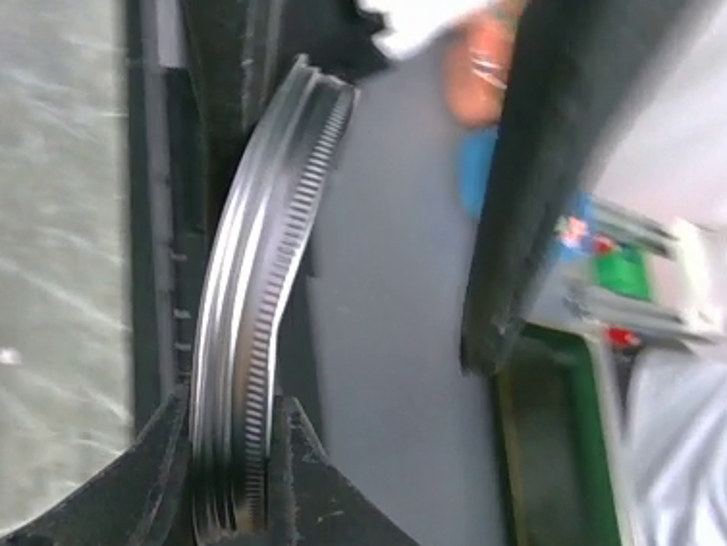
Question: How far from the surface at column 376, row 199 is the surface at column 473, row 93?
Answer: 17.6 cm.

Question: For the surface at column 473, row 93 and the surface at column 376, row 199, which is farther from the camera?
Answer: The surface at column 473, row 93.

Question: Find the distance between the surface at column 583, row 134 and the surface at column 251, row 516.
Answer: 7.4 cm.

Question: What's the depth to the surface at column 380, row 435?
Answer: 56.8 cm.

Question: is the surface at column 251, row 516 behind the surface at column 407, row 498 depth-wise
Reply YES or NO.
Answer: NO.

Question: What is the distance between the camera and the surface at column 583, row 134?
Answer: 11.2 cm.

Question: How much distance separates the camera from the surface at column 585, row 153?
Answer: 11.4 cm.

